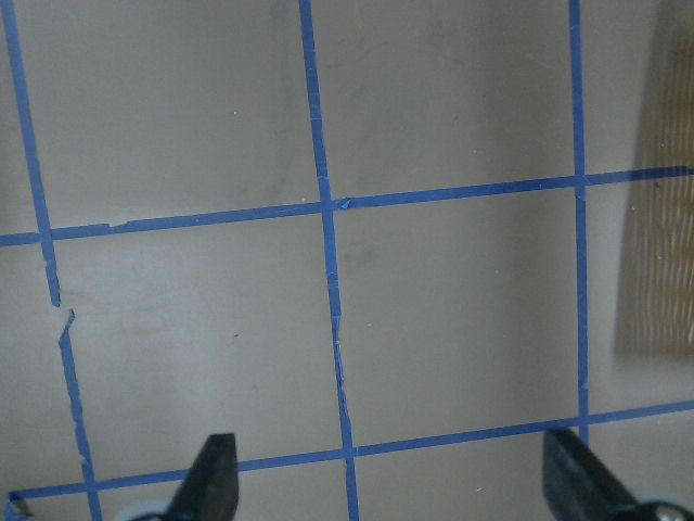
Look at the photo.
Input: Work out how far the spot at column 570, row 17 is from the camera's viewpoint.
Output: 44.7 centimeters.
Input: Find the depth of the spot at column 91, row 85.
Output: 42.3 centimeters.
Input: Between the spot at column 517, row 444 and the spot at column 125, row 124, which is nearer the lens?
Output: The spot at column 125, row 124.
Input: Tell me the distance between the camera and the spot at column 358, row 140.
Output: 44.8 centimeters.
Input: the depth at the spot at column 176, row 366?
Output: 46.6 centimeters.
